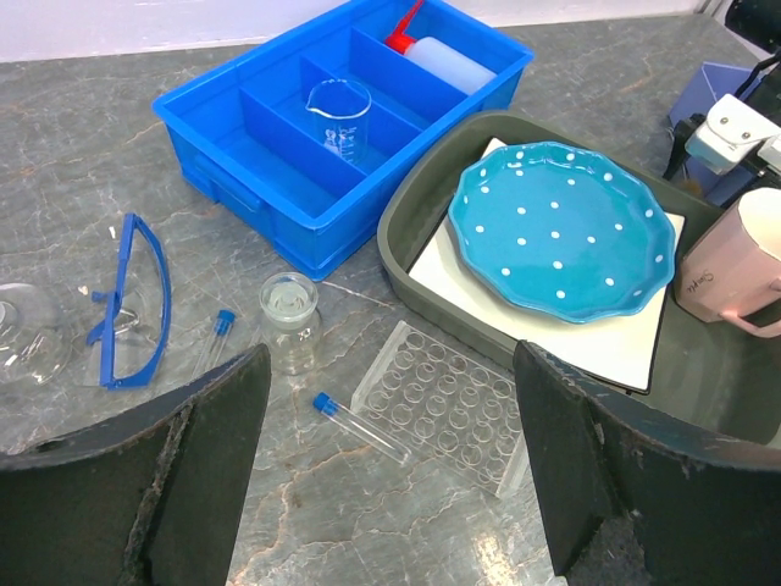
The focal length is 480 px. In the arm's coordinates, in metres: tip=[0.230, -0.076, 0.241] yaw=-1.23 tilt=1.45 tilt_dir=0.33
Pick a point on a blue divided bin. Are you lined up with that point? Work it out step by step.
Blue divided bin: pixel (239, 122)
Where the gripper would land if lowered straight down: (361, 495)
Gap right in the image ≈ -0.139 m
Gap up in the image ≈ 0.351 m
Image right, in the arm's axes = (cos(yaw), sin(yaw)) = (cos(-1.23), sin(-1.23)) = (0.334, -0.942)
Image up, in the arm's axes = (-sin(yaw), cos(yaw)) = (0.942, 0.334)
Move = gap right · image right + gap up · image up = -0.139 · (0.334, -0.942) + 0.351 · (0.942, 0.334) = (0.284, 0.248) m
Goal = tip + move = (0.230, -0.076) + (0.284, 0.248) = (0.514, 0.172) m
Distance to move = √(0.284² + 0.248²) = 0.377 m
Lined up (within 0.02 m)? 0.377 ≥ 0.02, so no
